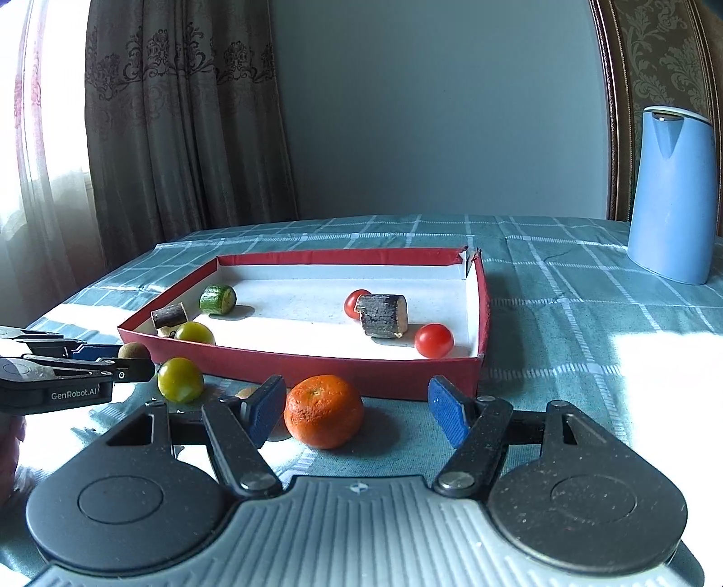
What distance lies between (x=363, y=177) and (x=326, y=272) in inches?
37.89

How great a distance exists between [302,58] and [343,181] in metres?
0.580

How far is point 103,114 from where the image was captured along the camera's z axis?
0.717 meters

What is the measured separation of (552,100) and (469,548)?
3.752 ft

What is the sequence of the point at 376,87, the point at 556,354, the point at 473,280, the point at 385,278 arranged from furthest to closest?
the point at 376,87 > the point at 385,278 > the point at 473,280 > the point at 556,354

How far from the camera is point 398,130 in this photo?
109.3 centimetres

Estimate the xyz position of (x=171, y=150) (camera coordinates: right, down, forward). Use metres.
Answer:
(-0.573, -0.467, 0.860)

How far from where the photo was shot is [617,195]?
2.358ft

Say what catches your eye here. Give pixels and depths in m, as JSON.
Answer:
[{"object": "tray", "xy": [316, 364], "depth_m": 0.208}, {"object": "green tomato", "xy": [194, 333], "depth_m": 0.257}, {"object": "orange", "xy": [323, 411], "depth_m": 0.170}]

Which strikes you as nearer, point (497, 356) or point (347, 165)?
point (497, 356)

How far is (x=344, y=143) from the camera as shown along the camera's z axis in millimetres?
1217

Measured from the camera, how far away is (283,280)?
40.3 cm

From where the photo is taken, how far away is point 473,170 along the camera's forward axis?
102.3cm

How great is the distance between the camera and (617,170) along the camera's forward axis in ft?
2.266

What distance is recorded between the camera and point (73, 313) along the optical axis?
406 mm

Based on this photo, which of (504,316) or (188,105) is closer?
(504,316)

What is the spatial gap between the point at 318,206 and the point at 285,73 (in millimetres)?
623

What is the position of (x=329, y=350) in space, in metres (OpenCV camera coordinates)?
(-0.022, 0.039, 0.270)
